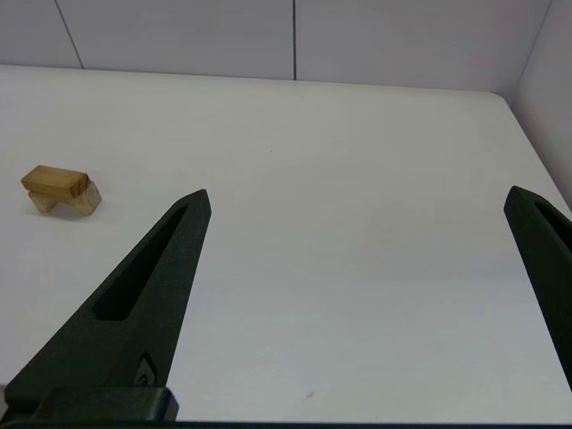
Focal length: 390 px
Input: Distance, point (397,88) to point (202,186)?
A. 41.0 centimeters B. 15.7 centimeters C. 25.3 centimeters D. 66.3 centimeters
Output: A
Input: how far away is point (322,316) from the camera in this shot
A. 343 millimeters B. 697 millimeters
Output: A
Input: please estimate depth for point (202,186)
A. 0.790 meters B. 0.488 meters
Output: B
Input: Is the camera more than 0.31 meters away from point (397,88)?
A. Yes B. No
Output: A
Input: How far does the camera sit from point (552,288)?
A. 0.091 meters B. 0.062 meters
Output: A
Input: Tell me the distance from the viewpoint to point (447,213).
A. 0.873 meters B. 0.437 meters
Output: B
